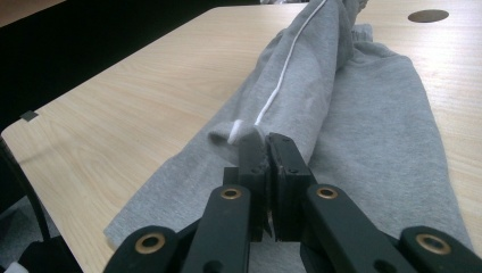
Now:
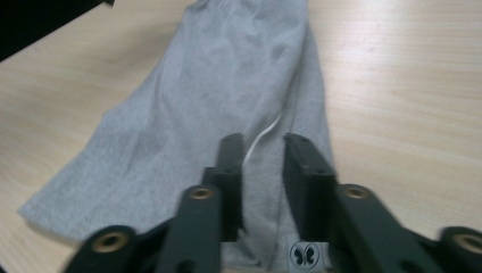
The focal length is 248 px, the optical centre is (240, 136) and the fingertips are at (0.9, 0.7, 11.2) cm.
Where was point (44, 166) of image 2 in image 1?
[132, 188]
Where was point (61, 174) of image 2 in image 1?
[136, 195]
